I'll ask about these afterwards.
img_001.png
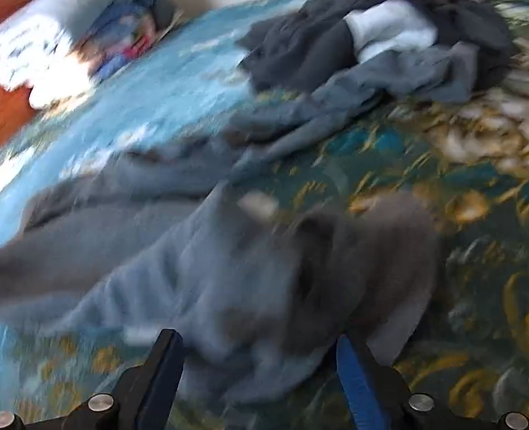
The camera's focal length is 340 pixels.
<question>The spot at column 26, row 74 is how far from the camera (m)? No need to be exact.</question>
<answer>Somewhere near 0.98 meters.</answer>
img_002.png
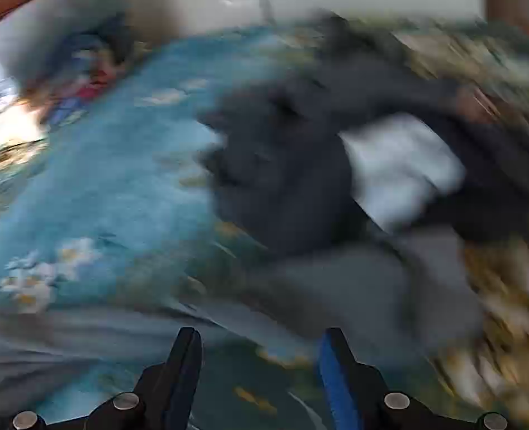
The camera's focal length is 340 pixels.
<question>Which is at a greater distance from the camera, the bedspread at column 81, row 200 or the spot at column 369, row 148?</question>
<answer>Farther: the bedspread at column 81, row 200</answer>
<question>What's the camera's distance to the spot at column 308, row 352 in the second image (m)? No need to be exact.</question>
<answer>0.24 meters.</answer>
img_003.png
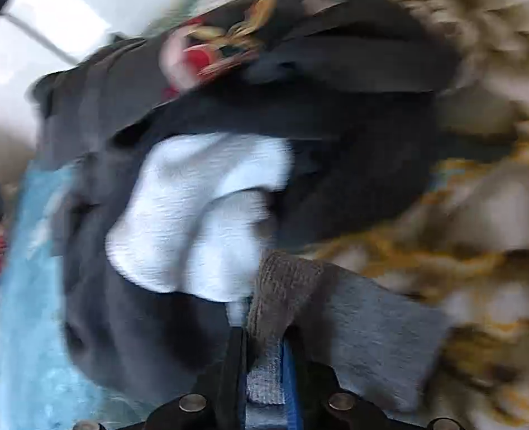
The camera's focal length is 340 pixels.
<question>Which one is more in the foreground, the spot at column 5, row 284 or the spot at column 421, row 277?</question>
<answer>The spot at column 421, row 277 is nearer.</answer>
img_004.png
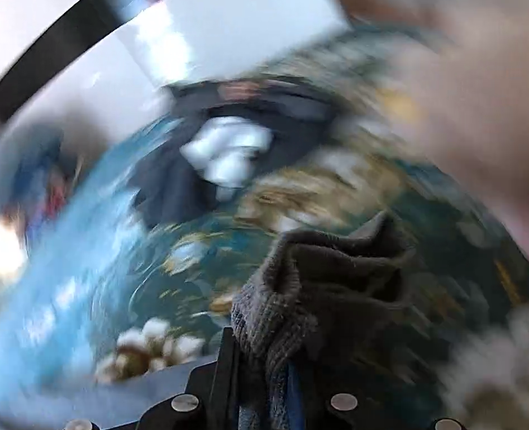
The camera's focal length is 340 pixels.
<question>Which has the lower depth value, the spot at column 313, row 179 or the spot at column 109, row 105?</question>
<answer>That would be the spot at column 313, row 179.</answer>
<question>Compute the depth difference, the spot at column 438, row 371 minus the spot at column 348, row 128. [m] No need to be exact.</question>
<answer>Something like -0.32 meters.</answer>
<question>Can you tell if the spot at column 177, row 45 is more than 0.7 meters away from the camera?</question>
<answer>Yes.</answer>
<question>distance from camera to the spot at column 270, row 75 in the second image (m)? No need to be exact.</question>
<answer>Looks like 0.72 meters.</answer>
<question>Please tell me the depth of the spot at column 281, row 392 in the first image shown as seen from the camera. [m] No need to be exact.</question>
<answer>I'd estimate 0.17 meters.</answer>
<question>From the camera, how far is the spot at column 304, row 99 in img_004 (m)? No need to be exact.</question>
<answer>Roughly 0.45 meters from the viewpoint.</answer>
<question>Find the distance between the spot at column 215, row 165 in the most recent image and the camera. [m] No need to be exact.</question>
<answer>The spot at column 215, row 165 in the most recent image sits about 0.49 meters away.</answer>
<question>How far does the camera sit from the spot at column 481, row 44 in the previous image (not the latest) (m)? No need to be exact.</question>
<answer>0.21 meters, roughly.</answer>
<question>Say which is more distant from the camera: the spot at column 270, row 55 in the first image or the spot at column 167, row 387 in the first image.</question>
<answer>the spot at column 270, row 55 in the first image</answer>
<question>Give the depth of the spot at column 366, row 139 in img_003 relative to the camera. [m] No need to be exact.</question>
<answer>Approximately 0.16 meters.</answer>
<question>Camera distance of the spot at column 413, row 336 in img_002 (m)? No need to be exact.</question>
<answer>0.22 meters from the camera.</answer>
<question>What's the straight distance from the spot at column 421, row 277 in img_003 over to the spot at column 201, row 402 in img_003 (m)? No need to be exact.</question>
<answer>roughly 0.14 meters</answer>
